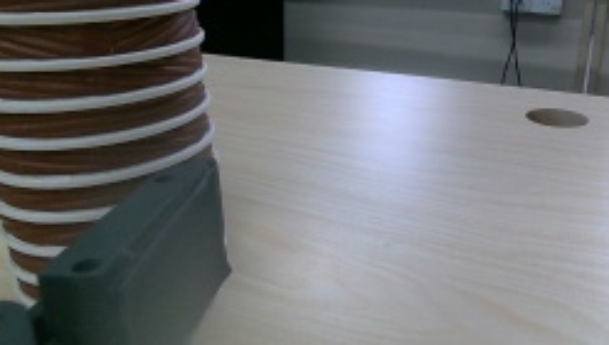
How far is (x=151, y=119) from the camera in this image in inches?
8.08

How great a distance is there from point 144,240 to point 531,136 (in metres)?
0.358

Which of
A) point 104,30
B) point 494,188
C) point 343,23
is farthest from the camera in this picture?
point 343,23

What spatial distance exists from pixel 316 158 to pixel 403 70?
1466 mm

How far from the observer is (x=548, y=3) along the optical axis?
1417 millimetres

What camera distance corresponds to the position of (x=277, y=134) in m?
0.410

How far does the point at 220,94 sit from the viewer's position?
1.694ft

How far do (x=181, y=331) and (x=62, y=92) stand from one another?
5.14 inches

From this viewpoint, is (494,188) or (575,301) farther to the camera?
(494,188)

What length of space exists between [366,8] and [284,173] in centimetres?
151.3

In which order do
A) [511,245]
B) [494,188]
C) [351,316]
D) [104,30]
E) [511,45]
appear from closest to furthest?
[104,30] < [351,316] < [511,245] < [494,188] < [511,45]

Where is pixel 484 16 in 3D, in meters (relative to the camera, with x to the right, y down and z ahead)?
(0.543, -0.474, 1.542)

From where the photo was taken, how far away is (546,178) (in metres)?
0.312

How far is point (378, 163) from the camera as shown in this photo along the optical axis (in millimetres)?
348

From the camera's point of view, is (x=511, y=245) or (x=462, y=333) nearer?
(x=462, y=333)

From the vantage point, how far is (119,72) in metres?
0.194

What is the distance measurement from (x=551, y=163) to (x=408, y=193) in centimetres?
10.6

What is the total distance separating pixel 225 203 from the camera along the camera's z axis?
12.19 inches

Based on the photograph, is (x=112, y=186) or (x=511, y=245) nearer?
(x=112, y=186)

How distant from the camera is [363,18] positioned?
1.758 m

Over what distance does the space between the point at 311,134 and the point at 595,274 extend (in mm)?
234

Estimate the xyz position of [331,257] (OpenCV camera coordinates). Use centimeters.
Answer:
(1.3, 3.9, 25.0)

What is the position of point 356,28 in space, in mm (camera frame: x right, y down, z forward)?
(177, -487, 1787)
